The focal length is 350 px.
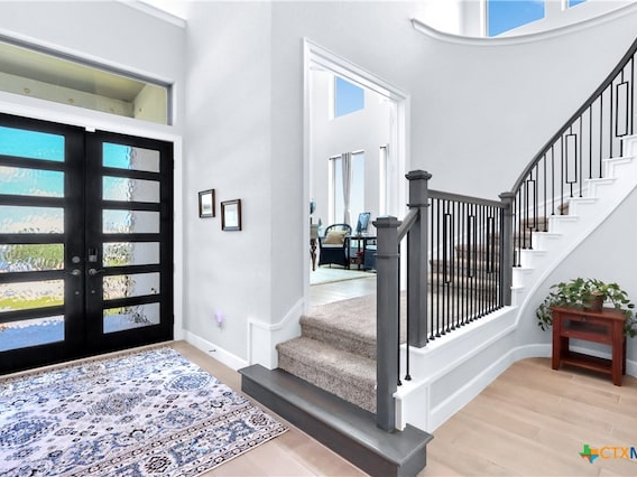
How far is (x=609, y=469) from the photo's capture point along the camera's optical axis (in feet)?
6.04

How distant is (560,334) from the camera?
10.1ft

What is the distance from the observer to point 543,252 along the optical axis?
3.49 metres

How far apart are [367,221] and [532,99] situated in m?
4.13

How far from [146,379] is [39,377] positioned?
94 centimetres

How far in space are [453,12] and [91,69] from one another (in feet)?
16.3

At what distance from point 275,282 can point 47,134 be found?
2595 millimetres

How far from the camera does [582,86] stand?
4553mm

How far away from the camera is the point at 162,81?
12.6 ft

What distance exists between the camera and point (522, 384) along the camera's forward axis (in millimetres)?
2848

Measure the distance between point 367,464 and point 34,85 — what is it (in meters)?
4.08

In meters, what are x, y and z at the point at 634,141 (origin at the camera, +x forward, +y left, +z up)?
(3.02, -2.73, 0.84)

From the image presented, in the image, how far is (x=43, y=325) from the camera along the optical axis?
322 cm

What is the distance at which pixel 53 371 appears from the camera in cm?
310

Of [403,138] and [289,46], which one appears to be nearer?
[289,46]

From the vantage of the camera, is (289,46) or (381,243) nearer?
(381,243)

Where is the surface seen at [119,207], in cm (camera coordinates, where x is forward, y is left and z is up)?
(363, 210, 32)

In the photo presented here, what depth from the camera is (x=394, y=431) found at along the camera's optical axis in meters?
1.93

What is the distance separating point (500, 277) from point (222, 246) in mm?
2703

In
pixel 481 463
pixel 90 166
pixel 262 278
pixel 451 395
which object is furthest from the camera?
pixel 90 166

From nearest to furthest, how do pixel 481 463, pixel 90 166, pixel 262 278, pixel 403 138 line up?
1. pixel 481 463
2. pixel 262 278
3. pixel 90 166
4. pixel 403 138

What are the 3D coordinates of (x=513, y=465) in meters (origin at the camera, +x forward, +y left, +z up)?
(1.86, -1.04, -1.22)

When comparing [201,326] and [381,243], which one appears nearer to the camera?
[381,243]
